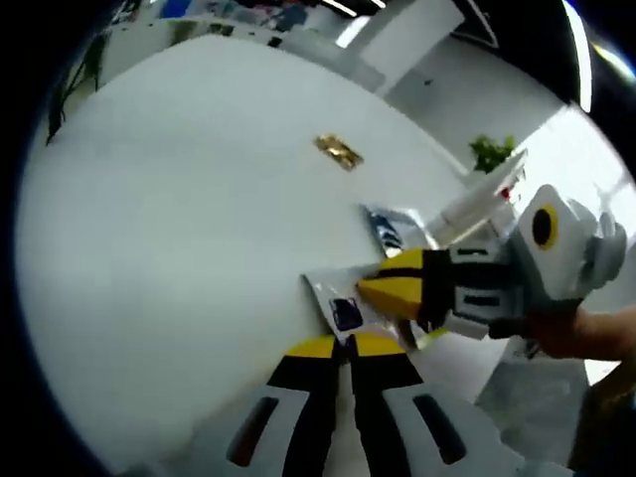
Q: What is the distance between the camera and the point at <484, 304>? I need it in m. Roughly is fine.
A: It's 0.11m away.
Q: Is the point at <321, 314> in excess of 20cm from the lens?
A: no
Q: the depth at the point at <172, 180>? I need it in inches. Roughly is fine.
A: Roughly 4in.
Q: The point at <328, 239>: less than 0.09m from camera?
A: no
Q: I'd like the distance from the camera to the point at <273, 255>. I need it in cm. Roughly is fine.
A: It's roughly 13cm from the lens.
